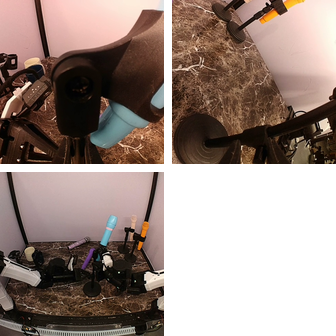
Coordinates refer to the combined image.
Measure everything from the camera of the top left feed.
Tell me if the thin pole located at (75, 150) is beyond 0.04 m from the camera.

Yes.

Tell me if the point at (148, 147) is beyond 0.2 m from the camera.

Yes.

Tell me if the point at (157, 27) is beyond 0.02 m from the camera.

Yes.

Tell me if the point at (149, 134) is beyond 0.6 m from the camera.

No.

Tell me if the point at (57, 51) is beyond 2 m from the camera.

No.

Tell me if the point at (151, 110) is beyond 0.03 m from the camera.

Yes.

